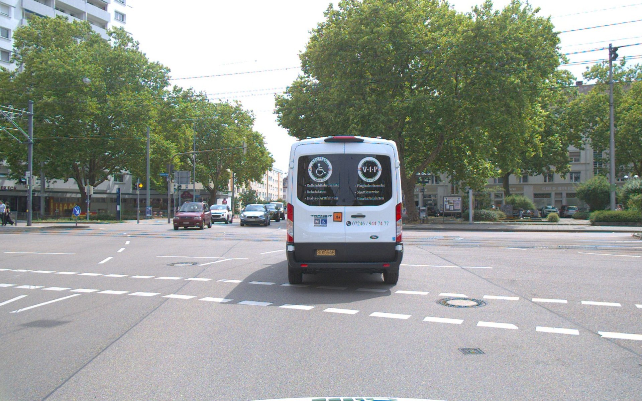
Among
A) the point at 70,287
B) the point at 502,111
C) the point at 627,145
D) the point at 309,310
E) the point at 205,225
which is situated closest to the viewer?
the point at 309,310

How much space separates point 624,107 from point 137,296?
64706 mm

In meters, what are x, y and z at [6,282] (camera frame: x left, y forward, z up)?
(6.48, 10.95, -1.64)

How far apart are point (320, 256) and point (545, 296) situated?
3.54 metres

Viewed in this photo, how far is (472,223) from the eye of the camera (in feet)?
126

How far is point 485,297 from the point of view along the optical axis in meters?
8.34

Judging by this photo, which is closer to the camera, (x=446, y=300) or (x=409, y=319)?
(x=409, y=319)

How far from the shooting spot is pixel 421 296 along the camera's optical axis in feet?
27.9

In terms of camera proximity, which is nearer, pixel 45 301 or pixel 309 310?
pixel 309 310

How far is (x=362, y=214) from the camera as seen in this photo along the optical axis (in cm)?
863

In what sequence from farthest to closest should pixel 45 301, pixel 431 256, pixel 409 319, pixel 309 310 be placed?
pixel 431 256
pixel 45 301
pixel 309 310
pixel 409 319

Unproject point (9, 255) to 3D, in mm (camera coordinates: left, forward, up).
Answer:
(9960, 16950, -1738)

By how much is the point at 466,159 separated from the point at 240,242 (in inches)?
1285

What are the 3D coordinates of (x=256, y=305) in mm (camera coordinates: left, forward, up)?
(1015, 7832, -1505)

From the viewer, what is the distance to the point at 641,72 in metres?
63.6

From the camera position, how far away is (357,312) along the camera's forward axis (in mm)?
7402

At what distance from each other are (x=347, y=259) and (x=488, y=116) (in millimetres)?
40239

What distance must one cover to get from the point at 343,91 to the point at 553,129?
38.7 m

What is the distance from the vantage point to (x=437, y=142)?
52821 millimetres

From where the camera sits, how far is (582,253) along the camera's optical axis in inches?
567

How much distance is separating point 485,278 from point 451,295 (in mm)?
2042

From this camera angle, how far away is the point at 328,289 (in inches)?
357
